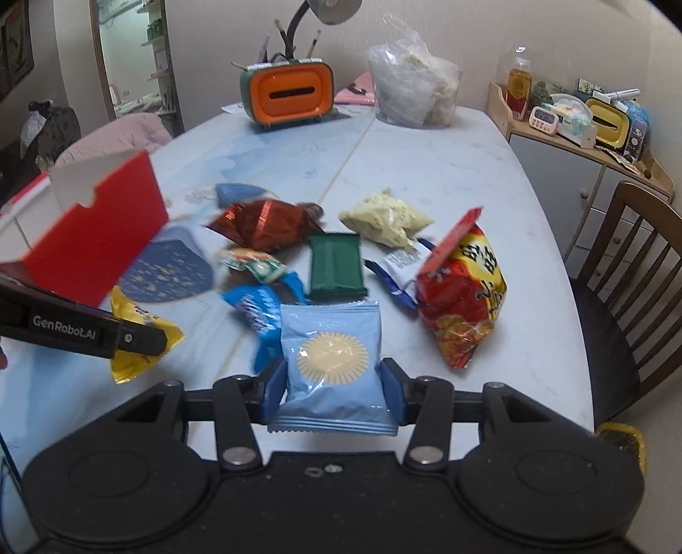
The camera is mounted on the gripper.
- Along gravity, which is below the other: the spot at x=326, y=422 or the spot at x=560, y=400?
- the spot at x=560, y=400
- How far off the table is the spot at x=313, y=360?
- 7.9 centimetres
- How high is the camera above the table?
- 20.2 centimetres
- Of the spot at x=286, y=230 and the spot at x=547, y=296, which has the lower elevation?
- the spot at x=547, y=296
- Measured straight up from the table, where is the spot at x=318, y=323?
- 7.6 centimetres
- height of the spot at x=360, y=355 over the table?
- 7.9 centimetres
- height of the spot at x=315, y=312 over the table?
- 7.5 centimetres
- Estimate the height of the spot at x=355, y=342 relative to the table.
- 7.8 centimetres
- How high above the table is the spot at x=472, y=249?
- 7.2 centimetres
